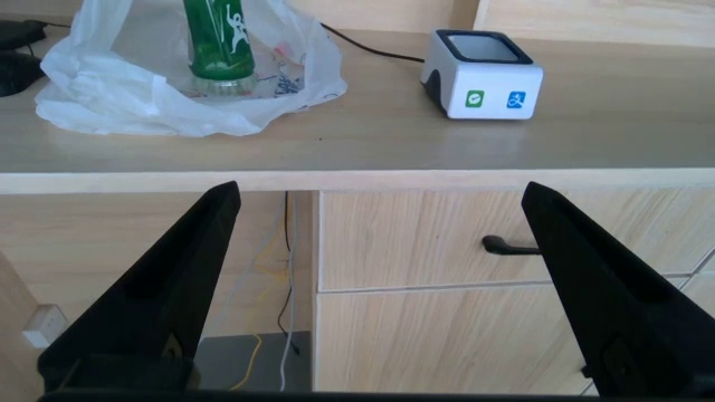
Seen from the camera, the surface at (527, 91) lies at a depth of 373 mm.
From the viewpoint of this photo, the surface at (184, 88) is 370 mm away.
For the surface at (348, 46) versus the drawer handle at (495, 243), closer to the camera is the drawer handle at (495, 243).
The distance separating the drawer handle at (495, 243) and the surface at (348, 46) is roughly 360 mm.
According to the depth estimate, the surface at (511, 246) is 371 mm from the camera.
